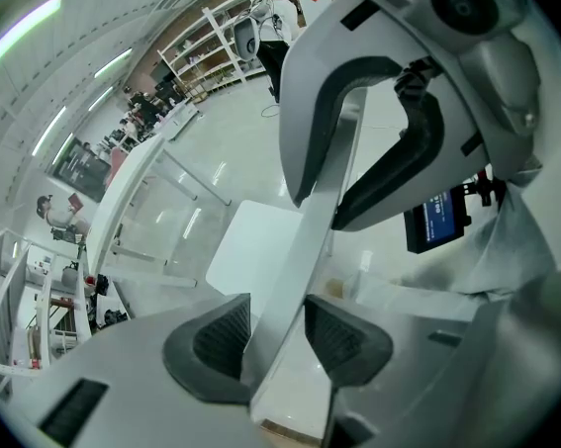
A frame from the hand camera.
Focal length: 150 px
Input: Could you estimate how far the point at (174, 96) is from the camera (feet)? Round it. Use a full sentence.
Output: The point at (174, 96) lies at roughly 9 ft from the camera.
Input: Does the point at (285, 185) lie farther from the camera than the point at (216, 146)?
Output: Nope.
Input: Identify the one closer to the camera: the point at (271, 175) or the point at (162, 105). Use a full sentence.
Output: In this photo, of the point at (271, 175) and the point at (162, 105), the one closer to the camera is the point at (271, 175).
